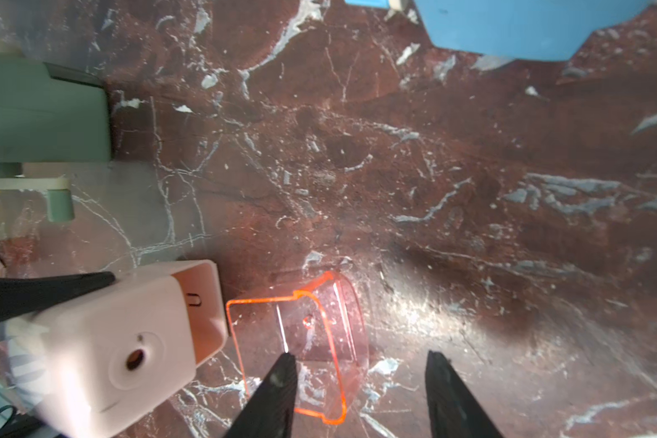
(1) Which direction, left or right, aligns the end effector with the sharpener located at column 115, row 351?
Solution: In the photo, the sharpener located at column 115, row 351 is found to the left of the gripper.
